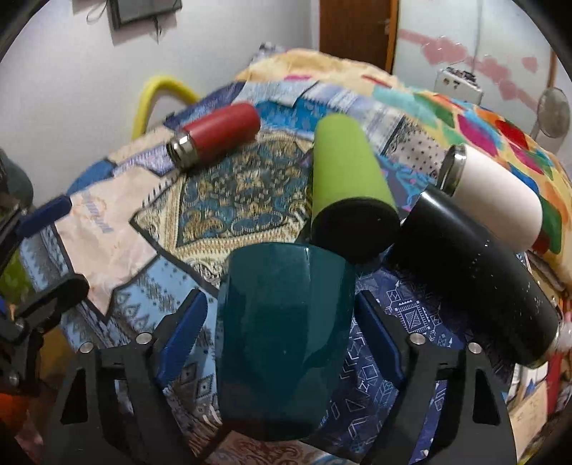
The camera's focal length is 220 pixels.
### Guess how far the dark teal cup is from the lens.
The depth is 80mm.

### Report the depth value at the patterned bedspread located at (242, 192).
Estimated at 228mm.

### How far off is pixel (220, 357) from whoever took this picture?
Estimated at 88mm.

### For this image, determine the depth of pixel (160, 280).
162mm from the camera.

